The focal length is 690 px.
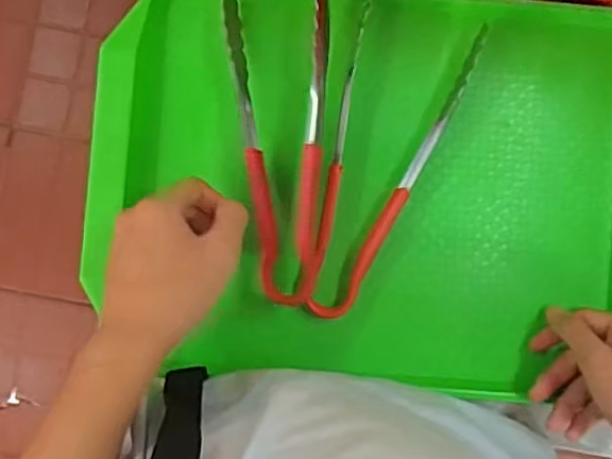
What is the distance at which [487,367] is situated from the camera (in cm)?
51.9

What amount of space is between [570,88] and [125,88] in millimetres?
326

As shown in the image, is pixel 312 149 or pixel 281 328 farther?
pixel 281 328

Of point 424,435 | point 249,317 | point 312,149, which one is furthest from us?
point 249,317

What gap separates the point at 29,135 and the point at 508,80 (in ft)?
3.34

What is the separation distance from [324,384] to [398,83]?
230 mm

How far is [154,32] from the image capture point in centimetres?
49.3

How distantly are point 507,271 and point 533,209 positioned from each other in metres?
0.05

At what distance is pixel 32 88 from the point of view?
4.126ft

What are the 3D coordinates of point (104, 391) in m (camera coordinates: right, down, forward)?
(-0.106, 0.084, 0.360)

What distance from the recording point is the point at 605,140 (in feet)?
1.68

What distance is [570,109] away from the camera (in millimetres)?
513

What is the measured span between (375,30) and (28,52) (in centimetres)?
94.6

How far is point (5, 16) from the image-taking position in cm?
123.9

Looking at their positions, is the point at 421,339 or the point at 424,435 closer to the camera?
the point at 424,435

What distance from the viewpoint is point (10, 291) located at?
50.74 inches

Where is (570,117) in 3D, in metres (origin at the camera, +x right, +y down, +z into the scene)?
(0.198, -0.084, 0.514)

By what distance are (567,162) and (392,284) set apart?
0.16 m

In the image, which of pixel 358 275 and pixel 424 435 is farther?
pixel 358 275

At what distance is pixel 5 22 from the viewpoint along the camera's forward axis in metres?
1.24

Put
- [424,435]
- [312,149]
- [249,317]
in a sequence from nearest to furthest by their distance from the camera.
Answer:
[424,435], [312,149], [249,317]

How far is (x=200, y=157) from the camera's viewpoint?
0.52 metres

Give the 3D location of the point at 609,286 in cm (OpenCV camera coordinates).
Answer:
(22.7, 4.2, 51.9)
